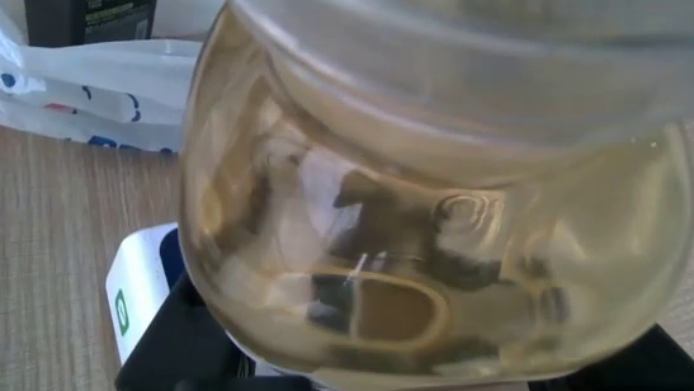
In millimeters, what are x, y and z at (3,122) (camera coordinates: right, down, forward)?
(-174, -37, 205)

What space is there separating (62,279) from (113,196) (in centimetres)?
5.2

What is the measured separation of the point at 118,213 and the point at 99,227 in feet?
0.041

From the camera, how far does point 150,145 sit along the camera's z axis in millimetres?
237

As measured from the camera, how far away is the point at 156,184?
0.777ft

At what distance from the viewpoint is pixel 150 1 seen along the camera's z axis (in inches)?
9.85

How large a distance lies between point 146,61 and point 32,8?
87 mm

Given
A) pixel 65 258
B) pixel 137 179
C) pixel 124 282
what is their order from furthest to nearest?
pixel 137 179
pixel 65 258
pixel 124 282

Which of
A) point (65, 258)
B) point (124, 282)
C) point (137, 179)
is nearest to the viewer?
point (124, 282)

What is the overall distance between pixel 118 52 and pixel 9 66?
0.047m

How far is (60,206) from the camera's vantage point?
20.2cm

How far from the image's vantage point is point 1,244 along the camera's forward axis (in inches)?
7.08

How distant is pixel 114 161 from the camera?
9.08 inches

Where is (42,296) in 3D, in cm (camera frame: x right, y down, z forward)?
(-13.3, 4.4, 17.7)

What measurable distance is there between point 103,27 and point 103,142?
6.8cm

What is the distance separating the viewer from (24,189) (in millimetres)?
198

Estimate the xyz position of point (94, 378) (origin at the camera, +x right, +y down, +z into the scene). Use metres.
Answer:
(-0.106, 0.077, 0.170)

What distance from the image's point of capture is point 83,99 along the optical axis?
0.646ft

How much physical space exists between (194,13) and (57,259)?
8.46 inches

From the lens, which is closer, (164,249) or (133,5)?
(164,249)

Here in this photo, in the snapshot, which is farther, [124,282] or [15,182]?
[15,182]

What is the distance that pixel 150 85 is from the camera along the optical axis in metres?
0.200

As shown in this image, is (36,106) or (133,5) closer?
(36,106)
